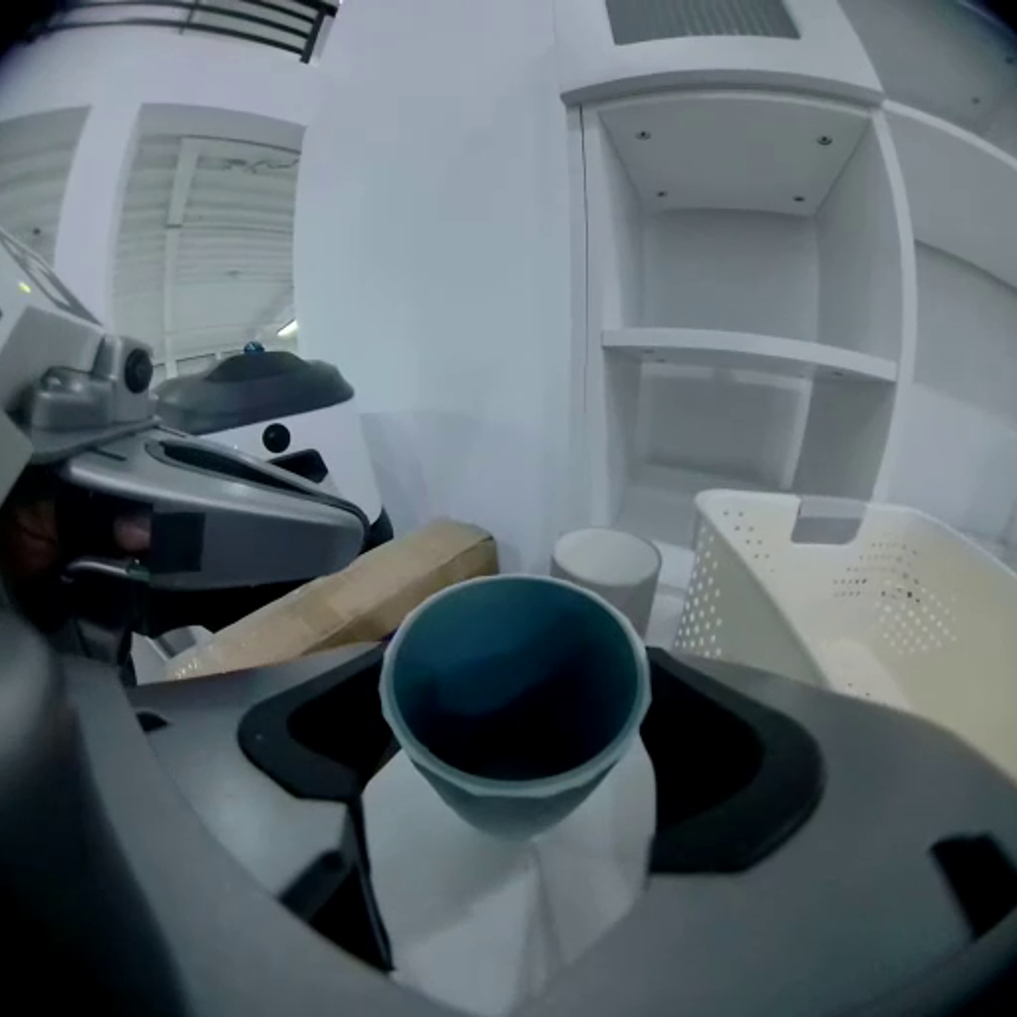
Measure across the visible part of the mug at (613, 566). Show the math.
Physical size ≈ 8.1 cm
Endpoints: (566, 534), (654, 595)
Size in the image = √((654 − 566)² + (595 − 534)²) = 107 px
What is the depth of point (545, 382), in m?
0.55
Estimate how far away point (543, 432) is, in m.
0.59
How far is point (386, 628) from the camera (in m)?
0.42
